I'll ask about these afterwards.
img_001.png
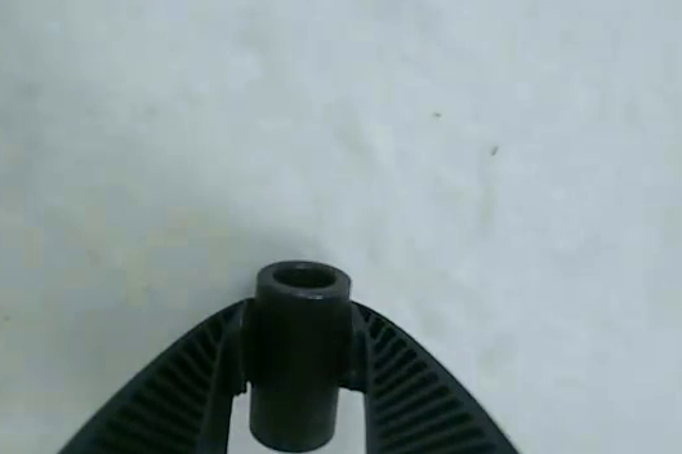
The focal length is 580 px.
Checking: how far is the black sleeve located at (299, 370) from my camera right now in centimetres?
11.9 centimeters
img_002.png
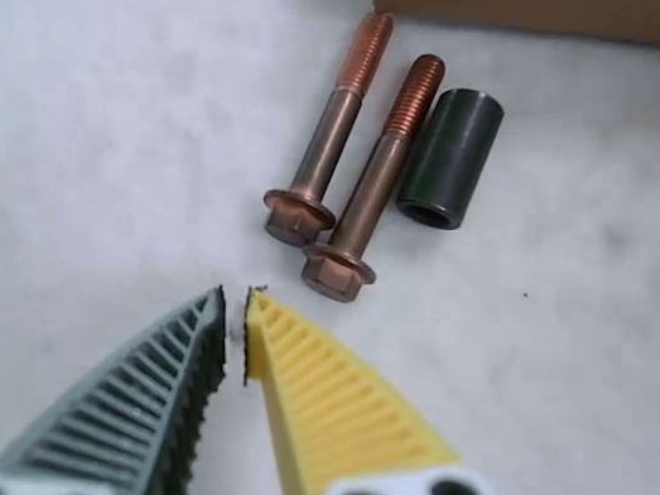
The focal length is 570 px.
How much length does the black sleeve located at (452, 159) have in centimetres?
3.7 centimeters
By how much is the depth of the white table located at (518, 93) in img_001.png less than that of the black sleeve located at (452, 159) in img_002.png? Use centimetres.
2.4 centimeters
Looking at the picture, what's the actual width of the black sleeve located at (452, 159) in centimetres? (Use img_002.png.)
1.9 centimeters
